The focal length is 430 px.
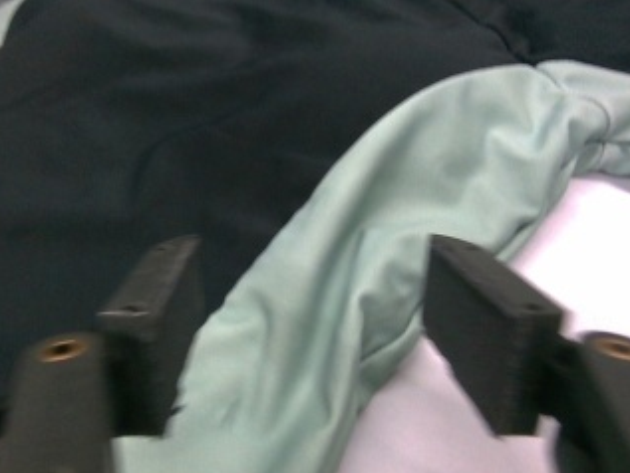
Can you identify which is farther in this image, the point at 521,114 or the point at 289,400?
the point at 521,114

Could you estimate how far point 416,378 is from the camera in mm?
125

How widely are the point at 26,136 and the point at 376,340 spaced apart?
0.589 feet

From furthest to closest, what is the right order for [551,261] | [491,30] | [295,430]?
[491,30]
[551,261]
[295,430]

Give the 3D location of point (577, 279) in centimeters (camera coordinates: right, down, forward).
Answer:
(7.9, 1.3, 13.8)

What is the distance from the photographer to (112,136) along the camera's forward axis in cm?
18.2

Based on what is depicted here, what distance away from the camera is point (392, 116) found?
14.1cm

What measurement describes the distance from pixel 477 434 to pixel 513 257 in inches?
2.16

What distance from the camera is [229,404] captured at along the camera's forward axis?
123mm

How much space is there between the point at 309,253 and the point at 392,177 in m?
0.037

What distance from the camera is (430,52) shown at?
0.165 meters

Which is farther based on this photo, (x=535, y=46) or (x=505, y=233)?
(x=535, y=46)

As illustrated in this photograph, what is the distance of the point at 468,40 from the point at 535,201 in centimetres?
7.5

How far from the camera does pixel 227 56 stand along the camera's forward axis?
194 mm

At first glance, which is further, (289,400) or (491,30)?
(491,30)

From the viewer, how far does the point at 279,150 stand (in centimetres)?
15.8

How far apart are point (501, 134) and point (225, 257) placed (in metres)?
0.101

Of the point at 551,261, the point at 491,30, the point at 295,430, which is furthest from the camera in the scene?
the point at 491,30

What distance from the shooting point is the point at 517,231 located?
0.141m

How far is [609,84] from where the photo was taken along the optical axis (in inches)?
6.14

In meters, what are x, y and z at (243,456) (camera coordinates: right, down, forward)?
(-0.020, 0.060, 0.116)

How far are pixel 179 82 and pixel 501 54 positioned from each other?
0.439ft

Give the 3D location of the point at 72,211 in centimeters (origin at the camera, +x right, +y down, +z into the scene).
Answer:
(-9.7, -1.0, 16.4)
